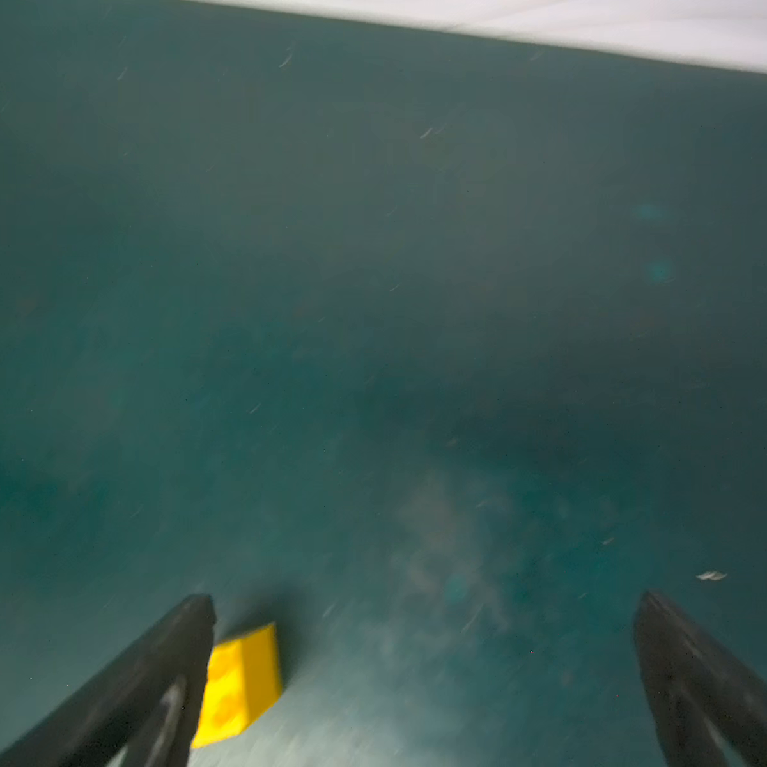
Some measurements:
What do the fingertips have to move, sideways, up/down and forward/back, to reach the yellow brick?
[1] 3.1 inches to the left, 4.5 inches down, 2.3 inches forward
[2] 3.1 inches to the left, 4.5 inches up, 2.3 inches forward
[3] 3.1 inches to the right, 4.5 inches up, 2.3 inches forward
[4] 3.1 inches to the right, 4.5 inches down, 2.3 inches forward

1

